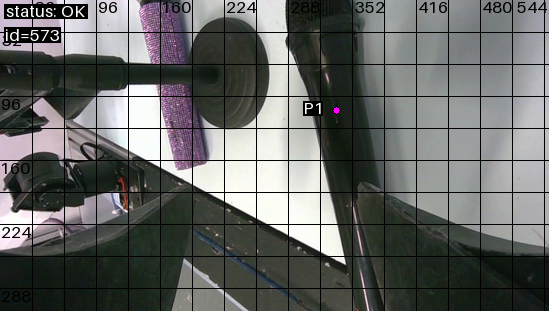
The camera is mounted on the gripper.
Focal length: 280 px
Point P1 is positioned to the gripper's right.
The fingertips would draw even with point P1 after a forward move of 5.5 centimetres.
